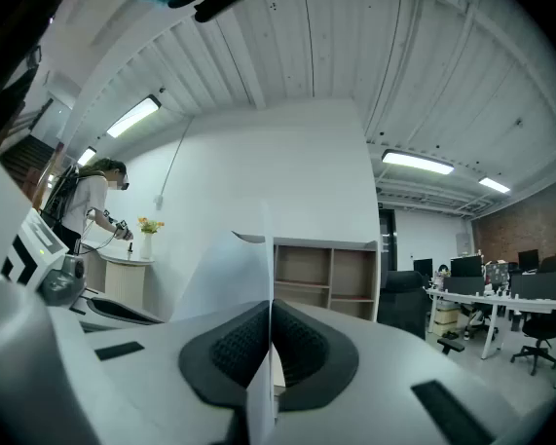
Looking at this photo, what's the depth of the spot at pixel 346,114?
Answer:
119.3 cm.
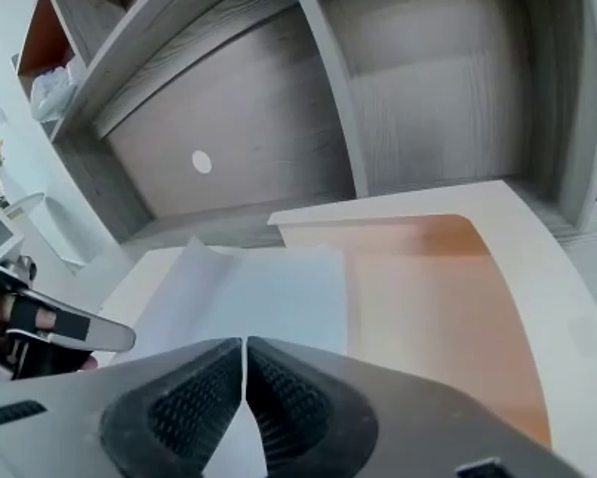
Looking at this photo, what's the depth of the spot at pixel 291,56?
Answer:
25.6 cm.
